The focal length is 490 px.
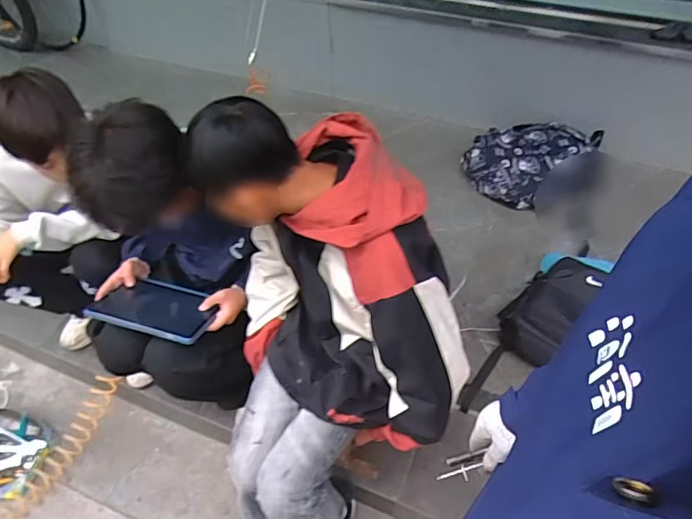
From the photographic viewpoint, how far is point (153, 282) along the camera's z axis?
1.171 metres

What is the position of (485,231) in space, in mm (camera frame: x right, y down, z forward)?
(444, -90, 1549)

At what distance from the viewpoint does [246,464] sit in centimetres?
94.8

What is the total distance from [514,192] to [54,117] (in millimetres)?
1265

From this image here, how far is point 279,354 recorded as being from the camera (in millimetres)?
1026

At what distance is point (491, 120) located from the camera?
1991 millimetres

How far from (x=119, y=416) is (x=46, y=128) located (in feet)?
3.067

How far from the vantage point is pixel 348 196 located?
0.774m

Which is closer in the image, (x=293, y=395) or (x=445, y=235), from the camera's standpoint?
(x=293, y=395)

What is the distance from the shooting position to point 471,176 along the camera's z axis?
162.2cm

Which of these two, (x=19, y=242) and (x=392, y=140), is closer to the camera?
(x=19, y=242)

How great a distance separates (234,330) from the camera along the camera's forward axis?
1136 millimetres

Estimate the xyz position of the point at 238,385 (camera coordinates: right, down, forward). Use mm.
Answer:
(-259, 303, 1177)

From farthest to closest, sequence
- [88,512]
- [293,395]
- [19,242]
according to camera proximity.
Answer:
1. [88,512]
2. [19,242]
3. [293,395]

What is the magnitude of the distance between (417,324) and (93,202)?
574 mm

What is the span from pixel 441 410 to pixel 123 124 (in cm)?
73.2

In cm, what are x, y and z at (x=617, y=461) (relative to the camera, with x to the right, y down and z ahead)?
(14.2, 10.6, 25.5)

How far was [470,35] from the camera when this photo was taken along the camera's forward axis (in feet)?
5.638

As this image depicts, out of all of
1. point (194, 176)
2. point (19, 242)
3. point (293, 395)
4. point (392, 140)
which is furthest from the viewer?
point (392, 140)

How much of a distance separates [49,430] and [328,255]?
3.755 ft

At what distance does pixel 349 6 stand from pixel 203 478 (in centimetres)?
160.8

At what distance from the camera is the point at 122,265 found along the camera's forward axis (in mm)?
1157

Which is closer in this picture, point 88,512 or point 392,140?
point 88,512
